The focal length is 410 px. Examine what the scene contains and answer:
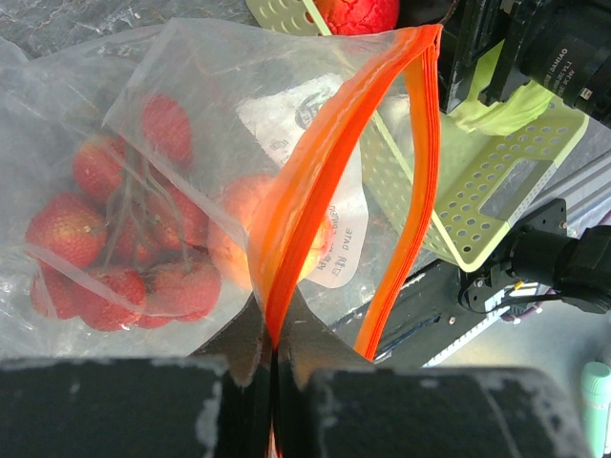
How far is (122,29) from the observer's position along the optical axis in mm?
261

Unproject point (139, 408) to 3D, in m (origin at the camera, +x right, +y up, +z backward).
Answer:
(-0.013, -0.014, -0.030)

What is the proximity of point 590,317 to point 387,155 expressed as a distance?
0.597 metres

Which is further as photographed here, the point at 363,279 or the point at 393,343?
the point at 393,343

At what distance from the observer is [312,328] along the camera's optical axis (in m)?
0.096

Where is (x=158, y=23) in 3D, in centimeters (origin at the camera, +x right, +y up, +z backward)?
(-9.9, 13.8, -27.1)

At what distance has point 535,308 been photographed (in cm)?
58.7

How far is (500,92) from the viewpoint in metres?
0.273

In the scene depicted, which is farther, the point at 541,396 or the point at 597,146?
the point at 597,146

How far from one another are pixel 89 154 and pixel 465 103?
0.981ft

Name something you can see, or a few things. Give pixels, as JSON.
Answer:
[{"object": "red-orange zipper", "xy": [320, 162]}]

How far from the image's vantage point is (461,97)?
0.295m

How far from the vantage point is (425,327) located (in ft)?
1.571

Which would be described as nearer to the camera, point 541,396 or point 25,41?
point 541,396

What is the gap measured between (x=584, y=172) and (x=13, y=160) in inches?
26.32

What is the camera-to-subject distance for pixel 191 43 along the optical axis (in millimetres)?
275

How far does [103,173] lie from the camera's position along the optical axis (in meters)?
0.254

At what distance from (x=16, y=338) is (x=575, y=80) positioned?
14.93 inches
